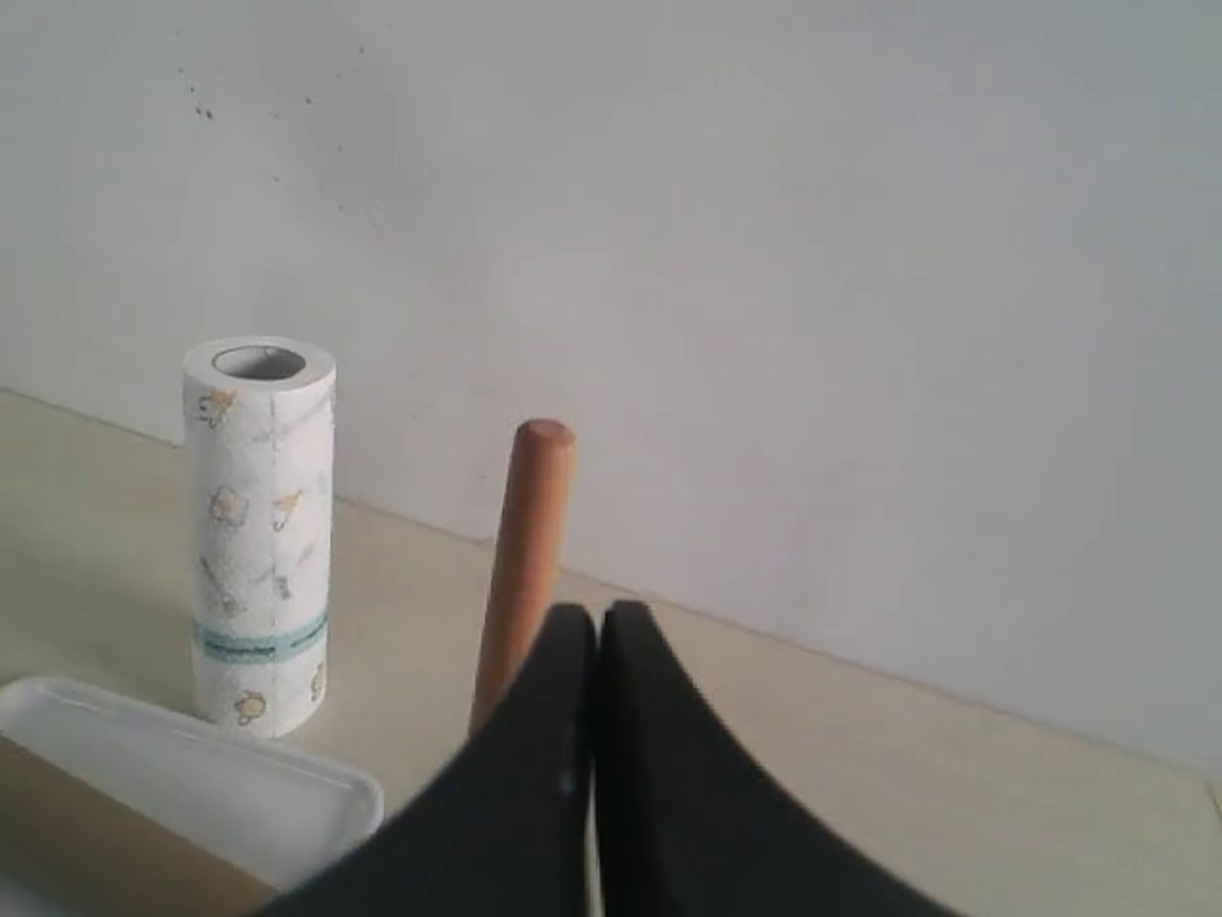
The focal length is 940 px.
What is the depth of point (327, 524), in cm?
58.9
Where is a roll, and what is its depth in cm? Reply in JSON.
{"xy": [256, 392], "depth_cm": 51.1}
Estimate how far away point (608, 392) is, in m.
0.742
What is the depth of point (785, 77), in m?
0.611
